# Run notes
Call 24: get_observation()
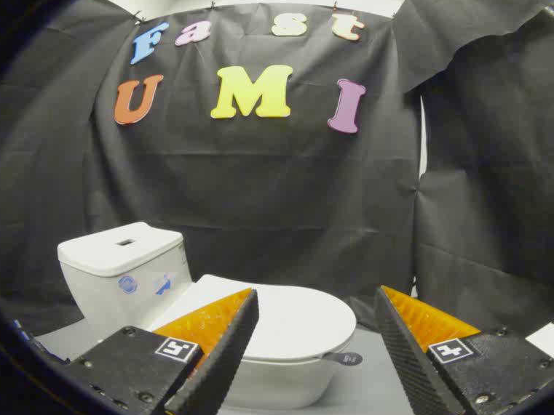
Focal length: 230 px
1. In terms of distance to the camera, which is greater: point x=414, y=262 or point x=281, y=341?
point x=414, y=262
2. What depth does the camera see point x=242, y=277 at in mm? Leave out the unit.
1219
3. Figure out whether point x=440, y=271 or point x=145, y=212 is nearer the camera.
point x=440, y=271
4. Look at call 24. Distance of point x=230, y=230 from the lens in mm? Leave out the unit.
1172
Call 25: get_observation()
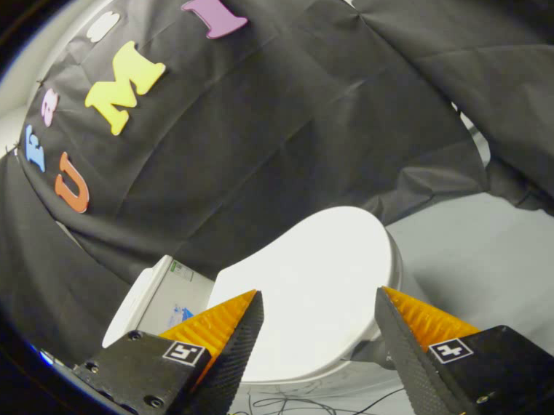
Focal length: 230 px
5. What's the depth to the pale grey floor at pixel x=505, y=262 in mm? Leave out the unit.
372
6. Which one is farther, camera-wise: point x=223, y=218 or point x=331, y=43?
point x=223, y=218
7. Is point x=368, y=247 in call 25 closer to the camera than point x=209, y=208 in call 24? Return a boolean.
true
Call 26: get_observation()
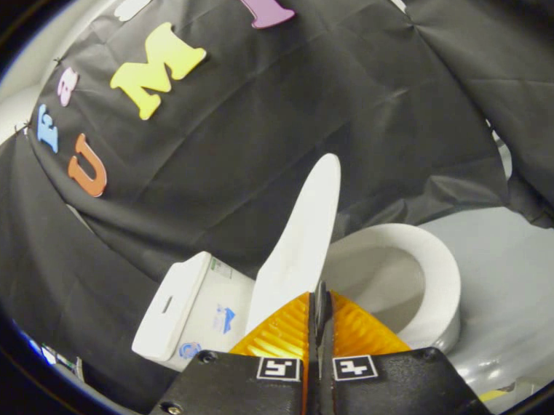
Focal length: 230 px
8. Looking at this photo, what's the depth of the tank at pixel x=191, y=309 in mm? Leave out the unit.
444
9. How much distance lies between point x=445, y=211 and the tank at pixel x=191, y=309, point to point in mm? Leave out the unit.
1047
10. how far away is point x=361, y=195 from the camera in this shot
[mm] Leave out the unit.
985
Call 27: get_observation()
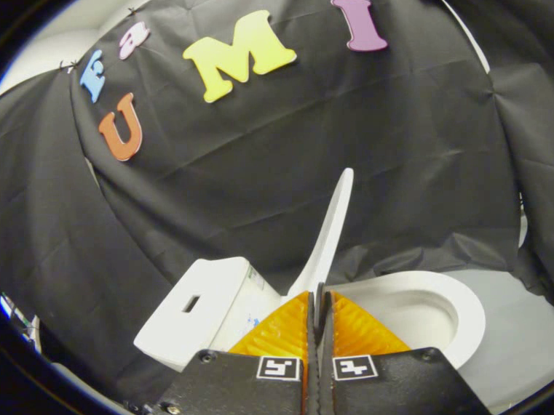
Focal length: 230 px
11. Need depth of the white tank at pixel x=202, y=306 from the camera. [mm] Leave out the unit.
438
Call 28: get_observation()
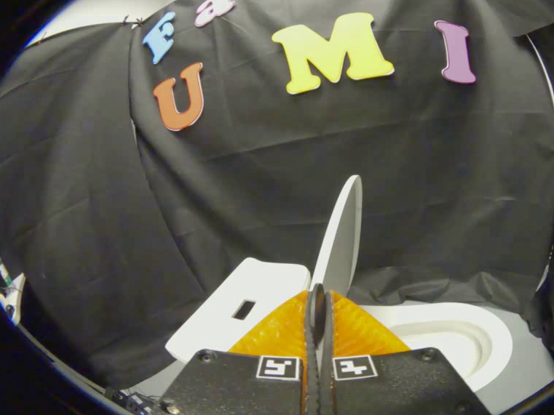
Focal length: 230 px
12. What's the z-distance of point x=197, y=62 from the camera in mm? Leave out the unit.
840
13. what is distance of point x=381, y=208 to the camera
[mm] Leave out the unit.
881
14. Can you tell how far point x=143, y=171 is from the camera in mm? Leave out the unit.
1056
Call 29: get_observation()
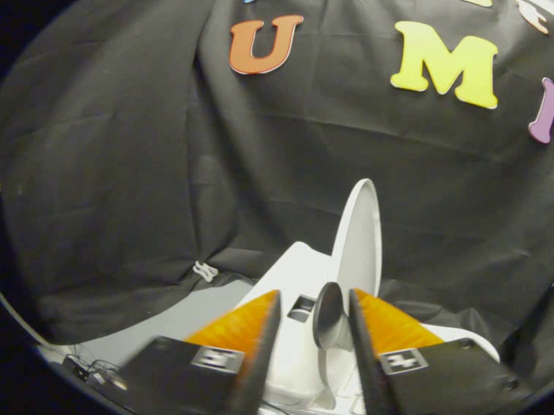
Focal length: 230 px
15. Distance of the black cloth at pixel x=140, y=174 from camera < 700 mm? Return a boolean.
false
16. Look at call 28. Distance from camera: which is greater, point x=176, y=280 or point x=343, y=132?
point x=176, y=280
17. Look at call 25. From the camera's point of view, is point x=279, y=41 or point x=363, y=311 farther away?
point x=279, y=41
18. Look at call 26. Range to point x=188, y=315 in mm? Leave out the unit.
425
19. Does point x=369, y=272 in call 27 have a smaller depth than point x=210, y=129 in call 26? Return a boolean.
false
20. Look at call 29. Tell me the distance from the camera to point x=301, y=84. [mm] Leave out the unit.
782
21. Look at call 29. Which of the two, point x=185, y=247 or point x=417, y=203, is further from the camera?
point x=185, y=247
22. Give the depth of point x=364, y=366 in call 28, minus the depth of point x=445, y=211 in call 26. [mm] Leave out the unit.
-792
